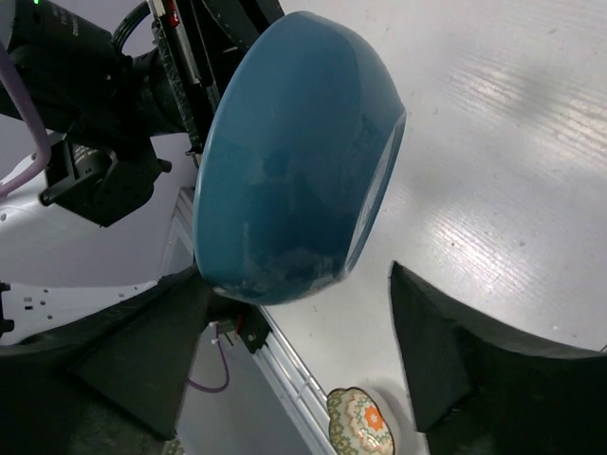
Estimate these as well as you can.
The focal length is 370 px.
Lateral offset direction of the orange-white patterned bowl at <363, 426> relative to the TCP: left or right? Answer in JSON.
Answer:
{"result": "right"}
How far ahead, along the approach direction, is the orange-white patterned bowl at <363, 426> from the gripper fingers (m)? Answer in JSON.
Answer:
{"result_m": 0.021}
